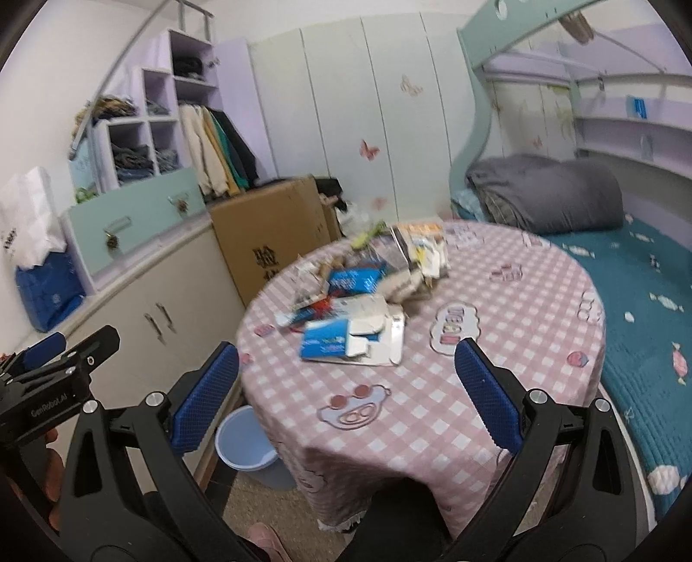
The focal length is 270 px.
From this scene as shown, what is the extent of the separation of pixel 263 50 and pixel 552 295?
1.982 meters

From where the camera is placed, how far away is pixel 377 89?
138.5 centimetres

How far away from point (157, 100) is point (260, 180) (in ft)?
2.875

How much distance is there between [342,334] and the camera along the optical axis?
0.283 meters

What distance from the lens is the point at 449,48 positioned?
47.11 inches

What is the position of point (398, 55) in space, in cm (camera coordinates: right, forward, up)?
(32.3, 126.6, 132.5)

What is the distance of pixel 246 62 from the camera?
1.278 meters

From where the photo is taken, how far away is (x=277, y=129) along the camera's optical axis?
1535mm

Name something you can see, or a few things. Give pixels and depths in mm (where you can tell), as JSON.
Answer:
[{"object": "round table", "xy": [425, 403], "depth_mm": 206}, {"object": "trash", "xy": [359, 303], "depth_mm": 323}, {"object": "bunk bed", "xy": [649, 303]}]

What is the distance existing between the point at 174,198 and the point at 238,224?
33.2cm

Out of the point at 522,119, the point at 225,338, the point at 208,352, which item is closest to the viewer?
the point at 208,352

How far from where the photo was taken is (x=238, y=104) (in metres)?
1.396

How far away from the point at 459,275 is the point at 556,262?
0.586 feet

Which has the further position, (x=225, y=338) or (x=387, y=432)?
(x=225, y=338)

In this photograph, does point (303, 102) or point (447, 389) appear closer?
point (447, 389)

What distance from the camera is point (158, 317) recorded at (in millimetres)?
737

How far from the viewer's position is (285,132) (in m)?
1.539

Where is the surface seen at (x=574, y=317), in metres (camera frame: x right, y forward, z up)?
(0.274, 0.230, -0.062)
